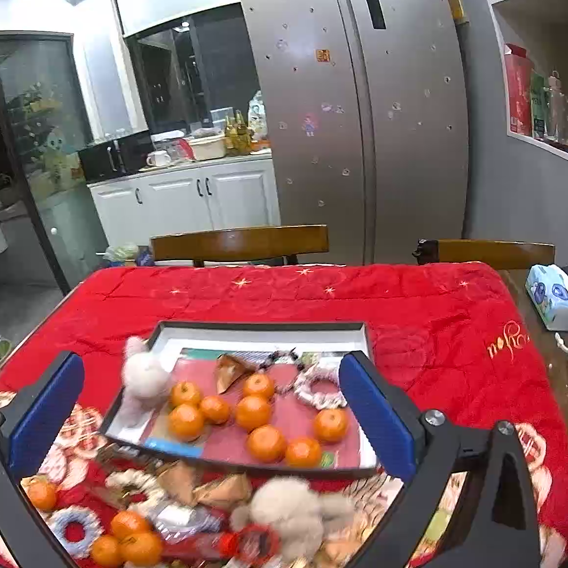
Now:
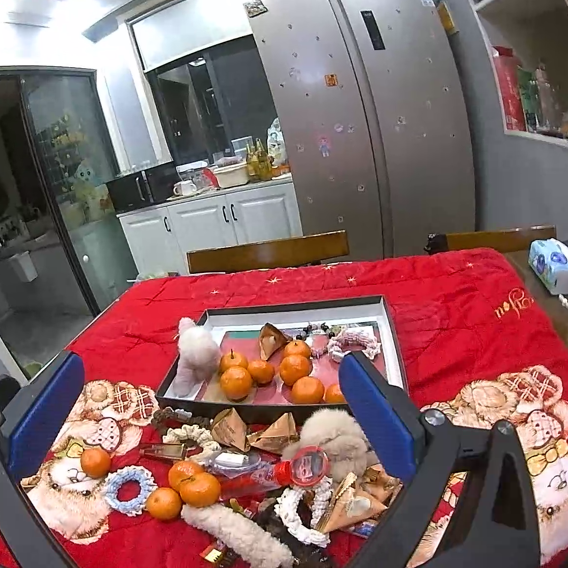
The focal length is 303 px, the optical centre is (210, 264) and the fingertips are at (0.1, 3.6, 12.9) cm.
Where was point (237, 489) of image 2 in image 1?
[181, 552]
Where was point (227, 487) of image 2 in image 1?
[171, 547]
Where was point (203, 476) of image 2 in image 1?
[145, 537]
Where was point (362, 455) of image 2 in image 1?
[315, 538]
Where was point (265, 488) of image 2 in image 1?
[209, 557]
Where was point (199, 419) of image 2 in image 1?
[146, 460]
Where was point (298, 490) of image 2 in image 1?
[245, 563]
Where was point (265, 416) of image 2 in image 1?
[216, 467]
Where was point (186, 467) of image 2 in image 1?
[129, 520]
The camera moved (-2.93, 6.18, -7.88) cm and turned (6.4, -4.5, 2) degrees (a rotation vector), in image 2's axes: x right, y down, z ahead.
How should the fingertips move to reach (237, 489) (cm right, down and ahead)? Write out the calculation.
Match in image 1: (181, 552)
Lens distortion: too large to triangulate
Estimated depth ~ 22.8 cm
Right of the camera ~ 2.6 cm
Down from the camera ~ 21.3 cm
Offset = (right, down, depth) - fingertips = (2.6, 21.3, 22.8) - (0.1, 3.6, 12.9) = (2.5, 17.7, 9.9) cm
Between the fingers? no
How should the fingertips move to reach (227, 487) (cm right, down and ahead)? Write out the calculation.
Match in image 1: (171, 547)
Lens distortion: too large to triangulate
Estimated depth ~ 23.4 cm
Right of the camera ~ 1.6 cm
Down from the camera ~ 21.5 cm
Offset = (right, down, depth) - fingertips = (1.6, 21.5, 23.4) - (0.1, 3.6, 12.9) = (1.5, 17.9, 10.5) cm
Between the fingers? no
